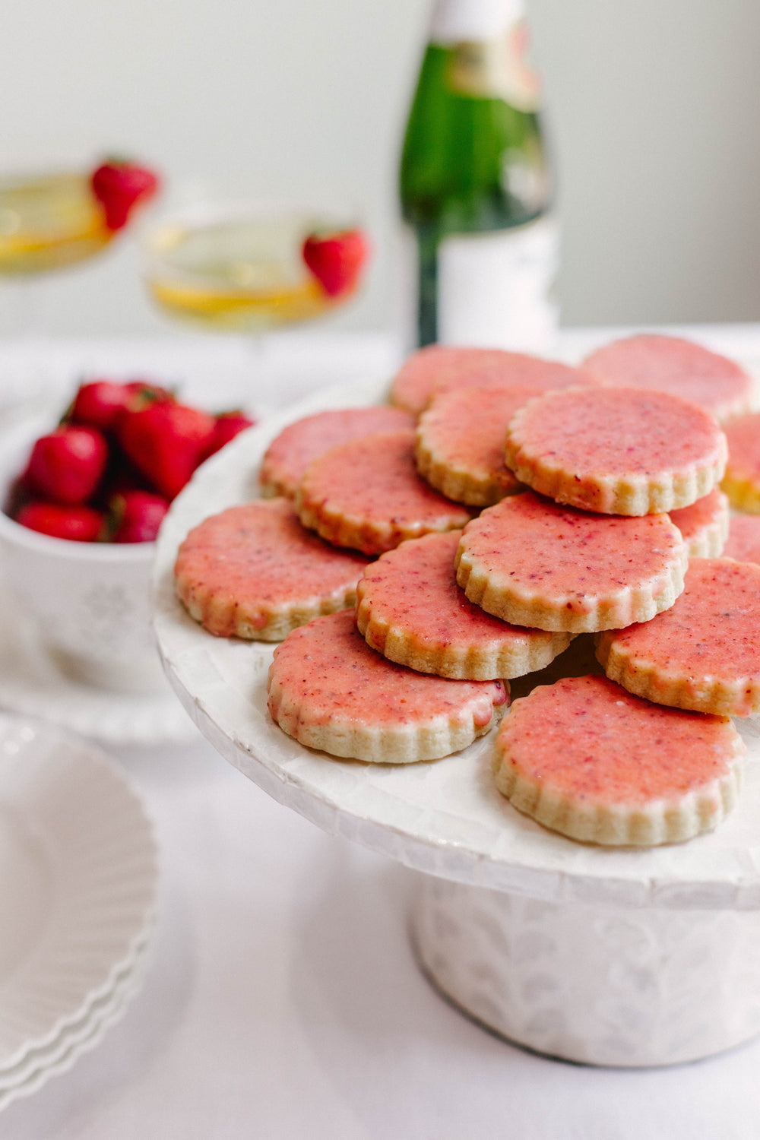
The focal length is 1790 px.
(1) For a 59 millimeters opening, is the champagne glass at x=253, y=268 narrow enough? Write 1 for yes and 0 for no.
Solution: 0
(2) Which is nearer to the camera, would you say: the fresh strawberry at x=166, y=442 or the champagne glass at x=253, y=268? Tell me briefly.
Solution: The fresh strawberry, I think.
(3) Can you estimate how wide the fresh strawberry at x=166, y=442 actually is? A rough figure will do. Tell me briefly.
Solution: Just about 32 millimeters.
